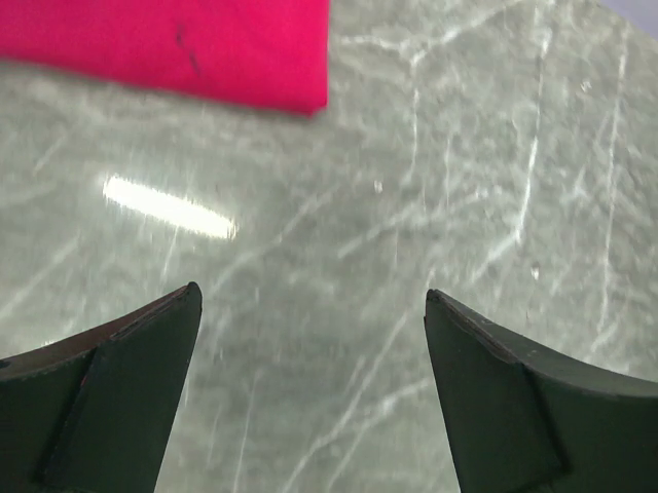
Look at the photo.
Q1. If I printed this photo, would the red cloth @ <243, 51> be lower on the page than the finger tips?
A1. No

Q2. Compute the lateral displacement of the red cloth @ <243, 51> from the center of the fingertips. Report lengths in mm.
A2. Left 54 millimeters

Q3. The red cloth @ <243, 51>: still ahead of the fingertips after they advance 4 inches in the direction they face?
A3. Yes

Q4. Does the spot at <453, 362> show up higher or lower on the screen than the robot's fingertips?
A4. Lower

